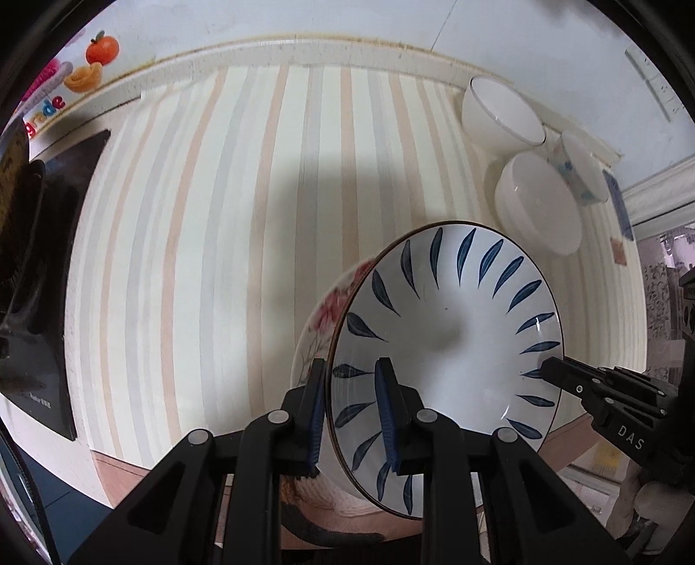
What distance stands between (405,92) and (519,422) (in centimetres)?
39.9

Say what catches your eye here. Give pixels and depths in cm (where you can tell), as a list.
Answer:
- floral plate (329,312)
- blue-leaf plate (451,347): 16.9 cm

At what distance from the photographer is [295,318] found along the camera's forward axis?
0.755ft

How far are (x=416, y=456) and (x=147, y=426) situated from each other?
0.277 metres

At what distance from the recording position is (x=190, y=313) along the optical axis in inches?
8.46

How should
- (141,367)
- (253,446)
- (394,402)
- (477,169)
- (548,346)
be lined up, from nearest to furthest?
(253,446), (394,402), (548,346), (141,367), (477,169)

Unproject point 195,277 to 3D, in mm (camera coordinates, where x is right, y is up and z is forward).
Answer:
(-145, 14, 220)

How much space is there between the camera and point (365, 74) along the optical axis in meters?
0.283

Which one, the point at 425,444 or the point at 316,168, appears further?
the point at 316,168

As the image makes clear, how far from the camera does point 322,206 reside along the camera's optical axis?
0.815ft

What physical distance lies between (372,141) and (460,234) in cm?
18.7

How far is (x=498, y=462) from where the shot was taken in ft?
0.177

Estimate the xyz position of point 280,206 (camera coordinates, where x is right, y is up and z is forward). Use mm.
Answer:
(-67, 84, 242)

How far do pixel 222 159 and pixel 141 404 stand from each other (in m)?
0.274

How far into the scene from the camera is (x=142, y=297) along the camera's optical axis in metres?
0.208

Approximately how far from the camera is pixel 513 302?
0.530 feet

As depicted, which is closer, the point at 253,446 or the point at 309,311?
the point at 253,446

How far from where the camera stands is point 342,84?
10.81 inches
